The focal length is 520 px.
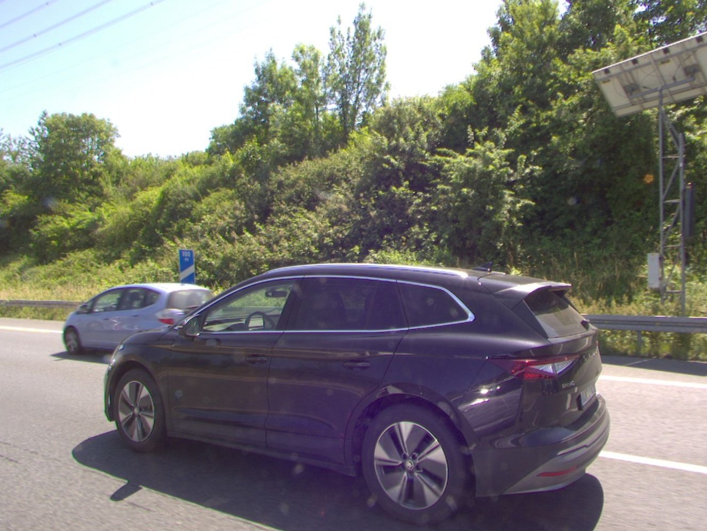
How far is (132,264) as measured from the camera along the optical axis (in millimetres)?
28166

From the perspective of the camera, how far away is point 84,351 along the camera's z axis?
11277mm

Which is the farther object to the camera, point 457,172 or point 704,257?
point 457,172

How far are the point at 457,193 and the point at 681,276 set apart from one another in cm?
734

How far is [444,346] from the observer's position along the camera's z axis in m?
3.17

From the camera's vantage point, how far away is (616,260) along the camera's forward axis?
1518cm

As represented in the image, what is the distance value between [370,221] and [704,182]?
1072 cm

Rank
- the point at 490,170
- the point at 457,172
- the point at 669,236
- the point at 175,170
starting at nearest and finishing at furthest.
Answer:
the point at 669,236 < the point at 490,170 < the point at 457,172 < the point at 175,170

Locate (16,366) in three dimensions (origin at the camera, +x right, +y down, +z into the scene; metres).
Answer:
(-6.12, 1.77, 9.77)

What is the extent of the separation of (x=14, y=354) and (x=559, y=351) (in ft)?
38.9

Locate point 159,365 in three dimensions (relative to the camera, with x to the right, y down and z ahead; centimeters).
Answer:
(-164, 81, 450)

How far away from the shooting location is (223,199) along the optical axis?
2693 cm

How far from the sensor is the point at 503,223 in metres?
16.8

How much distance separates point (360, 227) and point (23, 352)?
11.2m

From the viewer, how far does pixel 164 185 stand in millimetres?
35372

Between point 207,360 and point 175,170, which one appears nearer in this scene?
point 207,360

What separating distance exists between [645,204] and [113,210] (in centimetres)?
3022

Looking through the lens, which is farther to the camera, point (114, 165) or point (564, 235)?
point (114, 165)

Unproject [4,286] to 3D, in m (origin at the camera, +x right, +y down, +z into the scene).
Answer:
(-19.05, 1.11, 29.49)

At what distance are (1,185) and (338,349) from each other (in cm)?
5188

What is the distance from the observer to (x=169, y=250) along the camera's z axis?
26590mm

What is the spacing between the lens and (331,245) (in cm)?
1940

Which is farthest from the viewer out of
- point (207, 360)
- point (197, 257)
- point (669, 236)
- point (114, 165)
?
point (114, 165)
